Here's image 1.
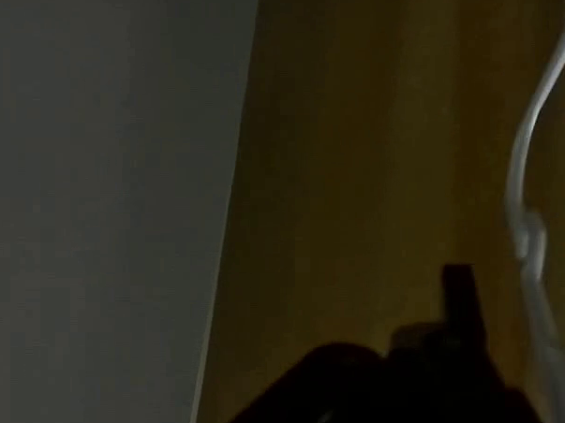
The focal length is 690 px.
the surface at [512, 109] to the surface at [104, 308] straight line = 0.8 m
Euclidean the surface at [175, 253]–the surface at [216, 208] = 0.1 m
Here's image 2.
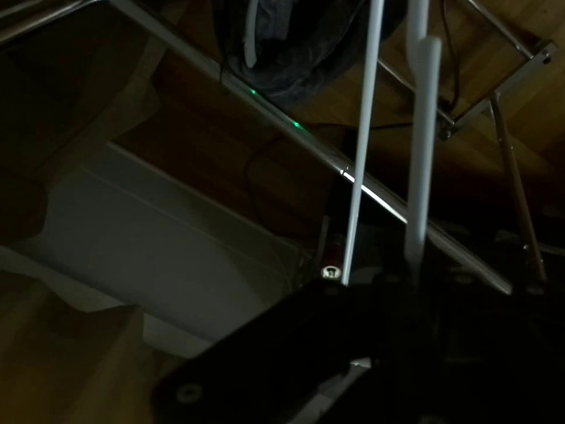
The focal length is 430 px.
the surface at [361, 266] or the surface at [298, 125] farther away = the surface at [361, 266]
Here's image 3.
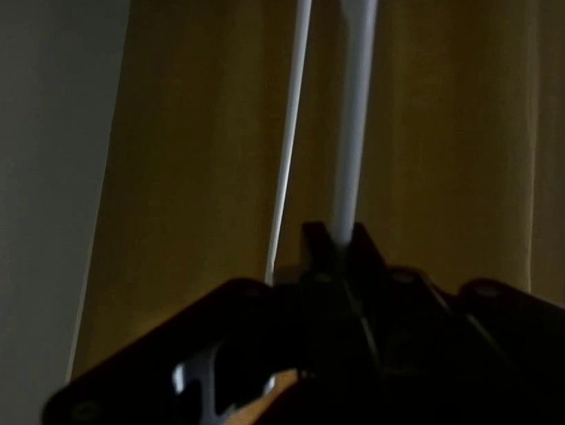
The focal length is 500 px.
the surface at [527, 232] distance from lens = 1.0 m
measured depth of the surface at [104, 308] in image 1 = 1.3 m
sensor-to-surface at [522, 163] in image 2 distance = 1.3 m
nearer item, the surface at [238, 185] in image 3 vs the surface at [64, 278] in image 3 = the surface at [238, 185] in image 3
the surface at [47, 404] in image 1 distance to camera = 1.3 m
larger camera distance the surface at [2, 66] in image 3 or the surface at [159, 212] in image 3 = the surface at [2, 66] in image 3
